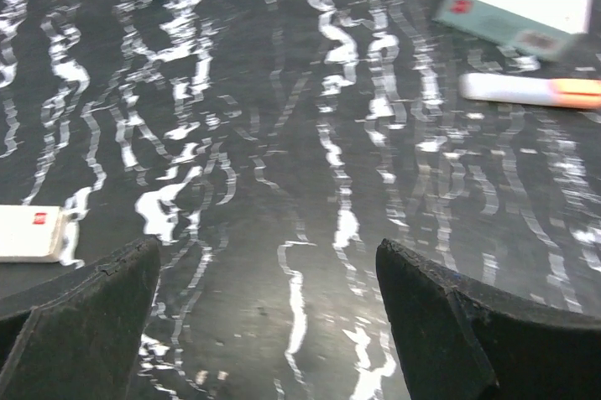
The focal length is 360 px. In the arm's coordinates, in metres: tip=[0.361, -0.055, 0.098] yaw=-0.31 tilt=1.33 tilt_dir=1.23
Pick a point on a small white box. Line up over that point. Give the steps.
Small white box: at (6, 234)
Spot straight below the gripper: (255, 289)
Error right in the picture: about -0.146 m
Error up in the picture: about 0.026 m
Picture right, in the arm's axes = (cos(yaw), sin(yaw)) = (cos(-0.31), sin(-0.31)) = (0.952, -0.305)
Picture up, in the arm's axes = (-sin(yaw), cos(yaw)) = (0.305, 0.952)
Move = error right * picture right + error up * picture up = -0.146 * (0.952, -0.305) + 0.026 * (0.305, 0.952) = (-0.131, 0.069) m
New position = tip + move = (0.361, -0.055) + (-0.131, 0.069) = (0.230, 0.014) m
Distance to move = sqrt((-0.131)^2 + 0.069^2) = 0.148 m
Already lined up (within 0.02 m)? 0.148 >= 0.02, so no
